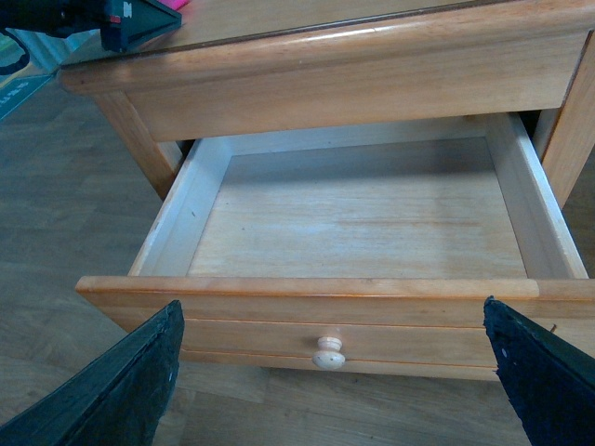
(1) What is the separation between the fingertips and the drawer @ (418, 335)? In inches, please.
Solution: 7.1in away.
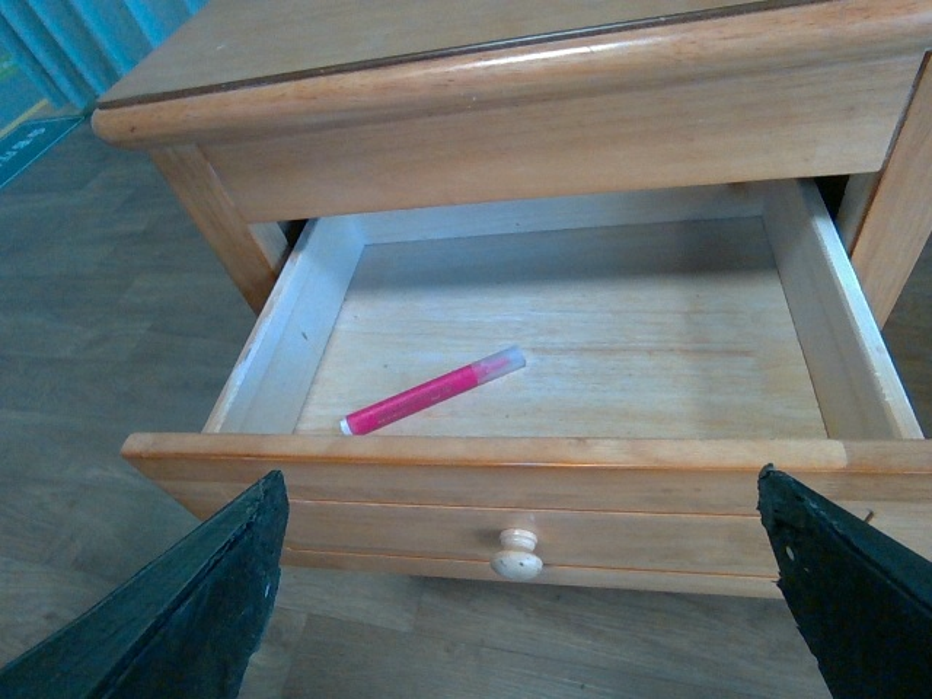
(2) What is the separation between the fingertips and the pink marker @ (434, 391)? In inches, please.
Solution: 11.5in away.
